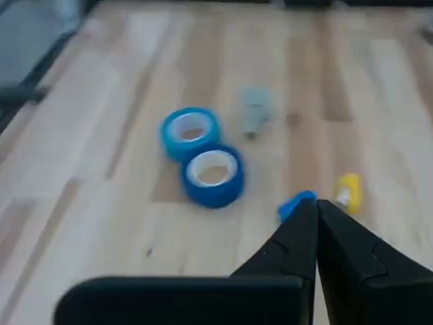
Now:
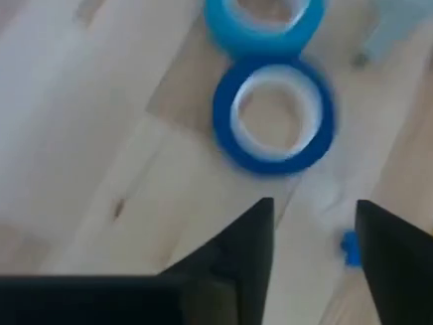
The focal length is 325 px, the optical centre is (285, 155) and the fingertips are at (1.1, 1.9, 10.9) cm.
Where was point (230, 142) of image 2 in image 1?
[194, 188]
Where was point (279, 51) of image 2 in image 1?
[205, 145]
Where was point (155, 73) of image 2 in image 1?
[149, 185]
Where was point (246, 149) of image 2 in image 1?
[204, 187]
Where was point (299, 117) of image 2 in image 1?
[225, 166]
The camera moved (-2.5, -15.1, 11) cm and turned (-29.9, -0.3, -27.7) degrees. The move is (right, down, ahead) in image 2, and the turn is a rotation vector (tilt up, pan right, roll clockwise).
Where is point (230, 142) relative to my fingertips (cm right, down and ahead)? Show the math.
In image 1: (194, 188)
Lens distortion: small
Without the rotation = (194, 188) rotated by (29.9, 0.3, 27.7) degrees = (223, -38)
Disparity in y = -38 − 142 = -180 px
Pixels from centre = -38 − 155 = -193 px
Depth = (focal length × move down − pixels from centre × move ahead) / disparity = (325 × (-15.1) − (-193) × 11) / (-180) = (-4907.5 − (-2123)) / (-180) = -2784.5 / (-180) = 15.5 cm
Right of the camera = (x − centre x) × depth / focal length = (230 − 285) × 15.5 / 325 = -2.6 cm
Down from the camera = (y − centre y) × depth / focal length = (142 − 155) × 15.5 / 325 = -0.6 cm
From the fingertips = (right, down, depth) − fingertips = (-2.6, -0.6, 15.5) − (1.1, 1.9, 10.9) = (-3.7, -2.5, 4.6) cm
If I closed now, would that point be between the fingertips? no
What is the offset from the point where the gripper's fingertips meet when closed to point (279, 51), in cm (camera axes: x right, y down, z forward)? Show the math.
In image 1: (205, 145)
Lens distortion: small
Without the rotation = (205, 145) rotated by (29.9, 0.3, 27.7) degrees = (254, -85)
Disparity in y = -85 − 51 = -136 px
Pixels from centre = -85 − 155 = -240 px
Depth = (focal length × move down − pixels from centre × move ahead) / disparity = (325 × (-15.1) − (-240) × 11) / (-136) = (-4907.5 − (-2640)) / (-136) = -2267.5 / (-136) = 16.7 cm
Right of the camera = (x − centre x) × depth / focal length = (279 − 285) × 16.7 / 325 = -0.3 cm
Down from the camera = (y − centre y) × depth / focal length = (51 − 155) × 16.7 / 325 = -5.3 cm
From the fingertips = (right, down, depth) − fingertips = (-0.3, -5.3, 16.7) − (1.1, 1.9, 10.9) = (-1.4, -7.2, 5.8) cm
If I closed now, would that point be between the fingertips? no
